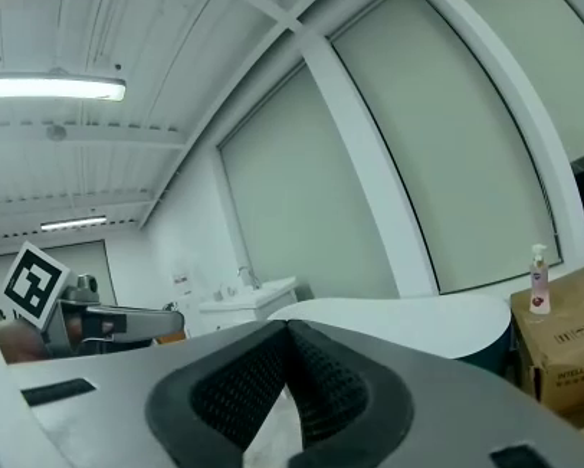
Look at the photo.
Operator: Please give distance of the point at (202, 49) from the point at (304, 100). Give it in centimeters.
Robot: 105 cm.
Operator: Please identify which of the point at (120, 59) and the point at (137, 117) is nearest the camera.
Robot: The point at (120, 59).
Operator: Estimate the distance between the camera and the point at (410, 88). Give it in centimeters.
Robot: 114 cm.
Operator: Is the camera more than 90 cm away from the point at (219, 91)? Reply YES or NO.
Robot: YES.
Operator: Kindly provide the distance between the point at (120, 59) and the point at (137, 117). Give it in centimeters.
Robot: 82 cm.
